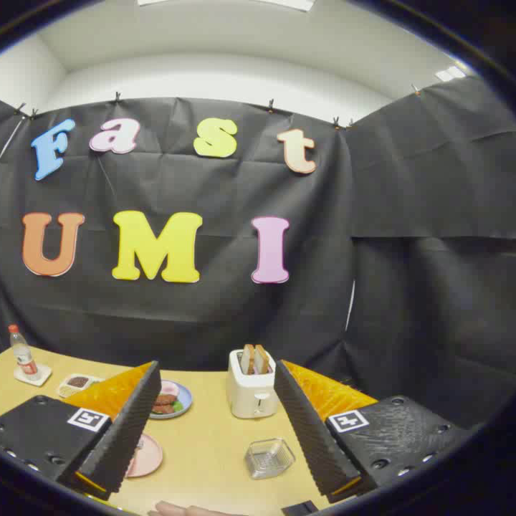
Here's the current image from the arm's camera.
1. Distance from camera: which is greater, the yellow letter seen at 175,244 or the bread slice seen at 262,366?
Probably the yellow letter.
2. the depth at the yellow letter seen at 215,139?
The camera is 921 millimetres from the yellow letter seen at 215,139.
